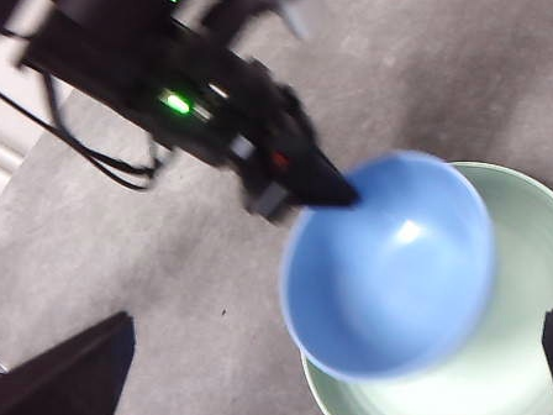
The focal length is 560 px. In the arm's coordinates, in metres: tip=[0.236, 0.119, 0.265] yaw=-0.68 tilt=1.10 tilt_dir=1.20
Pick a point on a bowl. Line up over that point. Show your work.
Bowl: at (389, 261)
Where the gripper would land: below the image
Error right in the image ≈ -0.076 m
Error up in the image ≈ 0.138 m
Image right, in the arm's axes = (cos(yaw), sin(yaw)) = (cos(-0.68), sin(-0.68)) = (0.778, -0.629)
Image up, in the arm's axes = (-sin(yaw), cos(yaw)) = (0.629, 0.778)
Move = error right × image right + error up × image up = -0.076 × (0.778, -0.629) + 0.138 × (0.629, 0.778) = (0.028, 0.155) m
Target = tip + move = (0.236, 0.119) + (0.028, 0.155) = (0.264, 0.274) m
Distance to move = √(0.028² + 0.155²) = 0.158 m
Already lined up (within 0.02 m)? 0.158 ≥ 0.02, so no
